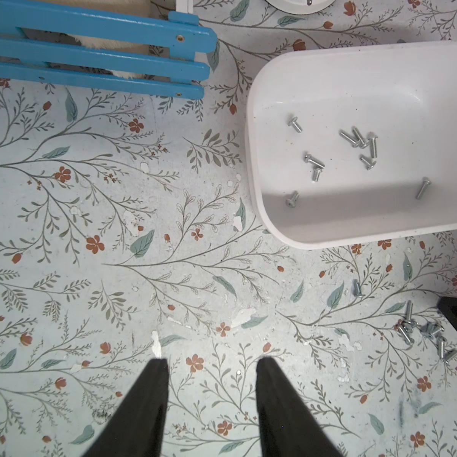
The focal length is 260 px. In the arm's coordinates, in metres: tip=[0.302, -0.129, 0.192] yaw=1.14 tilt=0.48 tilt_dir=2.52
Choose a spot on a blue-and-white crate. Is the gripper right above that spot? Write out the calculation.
Blue-and-white crate: at (177, 34)
Where the gripper would land: (202, 275)
Error right in the image: about -0.020 m
Error up in the image: about 0.181 m
Image right, in the arm's axes = (cos(yaw), sin(yaw)) = (cos(1.14), sin(1.14)) = (0.418, 0.909)
Image up, in the arm's axes = (-sin(yaw), cos(yaw)) = (-0.909, 0.418)
Move = error right * image right + error up * image up = -0.020 * (0.418, 0.909) + 0.181 * (-0.909, 0.418) = (-0.173, 0.057) m
New position = tip + move = (0.302, -0.129) + (-0.173, 0.057) = (0.129, -0.072) m
Length of the move = sqrt((-0.173)^2 + 0.057^2) = 0.182 m
Lined up (within 0.02 m)? 0.182 >= 0.02, so no
